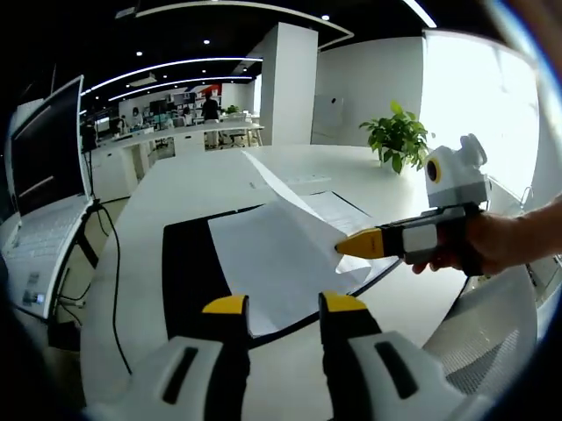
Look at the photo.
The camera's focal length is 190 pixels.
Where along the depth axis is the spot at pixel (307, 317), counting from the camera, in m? 0.224 m
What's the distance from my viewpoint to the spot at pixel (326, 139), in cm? 343.8 cm
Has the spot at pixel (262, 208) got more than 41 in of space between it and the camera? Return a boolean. False
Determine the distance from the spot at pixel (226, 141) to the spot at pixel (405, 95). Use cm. 400.8 cm
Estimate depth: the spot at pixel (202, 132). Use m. 2.028 m
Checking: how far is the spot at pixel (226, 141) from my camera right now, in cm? 429.4 cm
